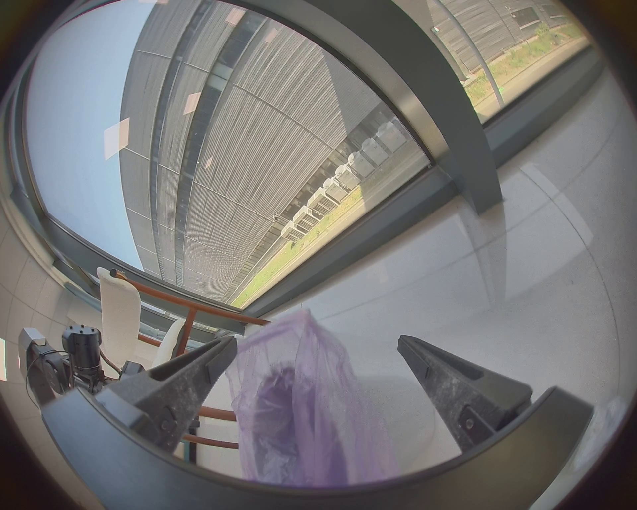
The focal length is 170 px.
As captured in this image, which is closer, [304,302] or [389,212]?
[389,212]

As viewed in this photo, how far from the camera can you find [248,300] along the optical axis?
1060mm

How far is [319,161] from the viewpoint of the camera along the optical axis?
391mm

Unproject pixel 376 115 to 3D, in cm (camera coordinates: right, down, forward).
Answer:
(12.2, -29.3, 28.5)

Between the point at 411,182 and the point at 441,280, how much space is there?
0.820 feet

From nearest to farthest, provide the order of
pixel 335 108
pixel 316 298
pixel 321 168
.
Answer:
pixel 335 108 → pixel 321 168 → pixel 316 298

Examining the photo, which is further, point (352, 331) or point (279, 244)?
point (279, 244)

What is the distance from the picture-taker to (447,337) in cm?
24.4

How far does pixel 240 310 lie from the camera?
117.3 centimetres

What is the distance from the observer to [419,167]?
1.176ft

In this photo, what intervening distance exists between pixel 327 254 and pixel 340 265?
64mm

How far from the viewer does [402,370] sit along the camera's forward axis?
0.28 m

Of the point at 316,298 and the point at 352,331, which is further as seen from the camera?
the point at 316,298

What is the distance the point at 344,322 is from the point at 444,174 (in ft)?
1.46

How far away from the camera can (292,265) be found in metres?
0.72

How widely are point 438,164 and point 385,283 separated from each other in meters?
0.31

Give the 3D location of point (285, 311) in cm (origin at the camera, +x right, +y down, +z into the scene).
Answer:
(-14.9, 25.6, 77.2)

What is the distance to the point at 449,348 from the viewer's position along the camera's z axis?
23.2cm

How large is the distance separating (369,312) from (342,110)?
18.19 inches

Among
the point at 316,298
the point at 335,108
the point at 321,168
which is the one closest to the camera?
the point at 335,108

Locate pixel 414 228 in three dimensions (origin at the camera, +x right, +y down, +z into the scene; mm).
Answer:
(240, -69, 390)

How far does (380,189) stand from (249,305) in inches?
41.35

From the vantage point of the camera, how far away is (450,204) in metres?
0.33
